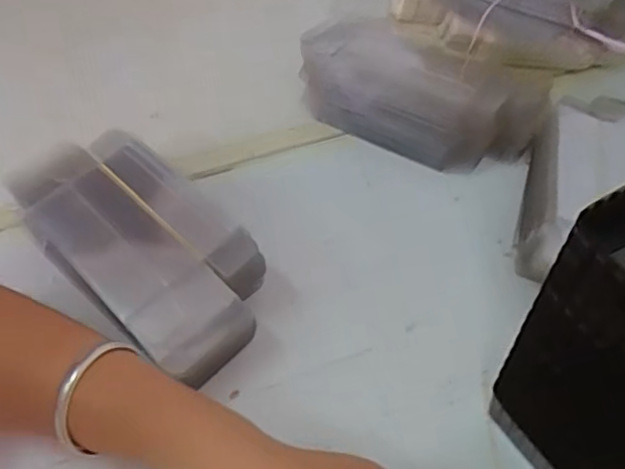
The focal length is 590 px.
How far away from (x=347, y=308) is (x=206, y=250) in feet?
0.323

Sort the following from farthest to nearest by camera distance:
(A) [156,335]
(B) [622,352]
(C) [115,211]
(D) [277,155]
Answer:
1. (D) [277,155]
2. (C) [115,211]
3. (A) [156,335]
4. (B) [622,352]

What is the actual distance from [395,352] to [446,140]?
0.597 feet

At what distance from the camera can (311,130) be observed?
49.3cm

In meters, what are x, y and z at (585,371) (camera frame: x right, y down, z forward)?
(0.108, 0.054, 0.238)

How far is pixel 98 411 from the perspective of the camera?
0.271 m

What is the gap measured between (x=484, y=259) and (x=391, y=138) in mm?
134

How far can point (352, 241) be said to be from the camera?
416mm

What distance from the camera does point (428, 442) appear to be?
0.325m

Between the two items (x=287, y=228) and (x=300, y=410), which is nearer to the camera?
(x=300, y=410)

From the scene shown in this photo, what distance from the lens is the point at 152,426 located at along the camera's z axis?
0.890 ft

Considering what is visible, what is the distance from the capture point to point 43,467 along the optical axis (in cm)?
31.2

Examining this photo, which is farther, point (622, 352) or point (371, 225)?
point (371, 225)

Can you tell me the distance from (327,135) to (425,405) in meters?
0.244

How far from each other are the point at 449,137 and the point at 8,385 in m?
0.339

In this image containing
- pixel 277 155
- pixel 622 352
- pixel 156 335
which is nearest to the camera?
pixel 622 352

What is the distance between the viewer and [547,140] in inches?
17.92

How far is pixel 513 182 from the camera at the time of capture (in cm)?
45.0

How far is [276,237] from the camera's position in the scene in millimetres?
410

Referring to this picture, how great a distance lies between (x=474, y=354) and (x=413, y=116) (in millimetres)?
205

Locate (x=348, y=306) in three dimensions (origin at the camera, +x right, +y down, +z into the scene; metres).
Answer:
(0.023, 0.046, 0.382)

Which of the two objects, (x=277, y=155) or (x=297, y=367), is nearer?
(x=297, y=367)

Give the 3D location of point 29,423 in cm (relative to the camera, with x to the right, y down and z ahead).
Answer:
(-14.3, 9.5, 29.2)
